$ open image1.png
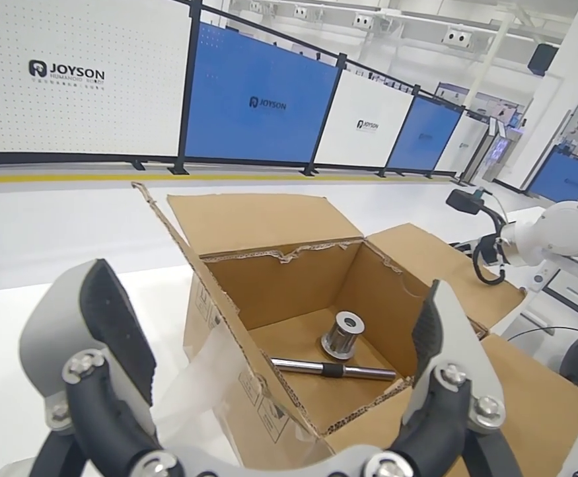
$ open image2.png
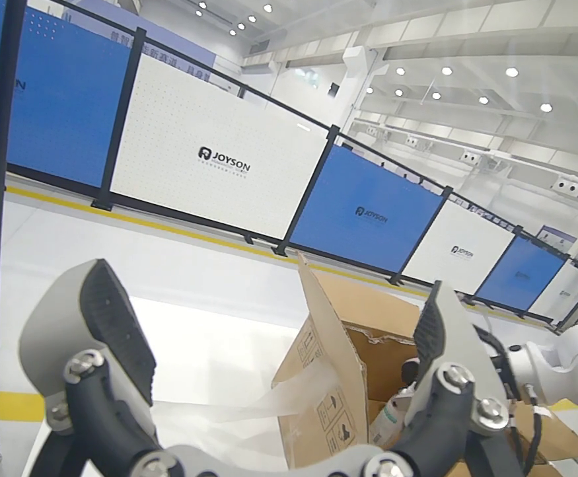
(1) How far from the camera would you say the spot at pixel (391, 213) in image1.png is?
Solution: It's roughly 329 centimeters from the lens.
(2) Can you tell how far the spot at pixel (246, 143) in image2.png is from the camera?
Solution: About 245 centimeters.
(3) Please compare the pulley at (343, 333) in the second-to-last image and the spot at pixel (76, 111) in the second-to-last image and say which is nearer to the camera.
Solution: The pulley at (343, 333) in the second-to-last image is closer.
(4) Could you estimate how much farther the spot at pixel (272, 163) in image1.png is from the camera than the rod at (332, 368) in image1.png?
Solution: By about 280 centimeters.
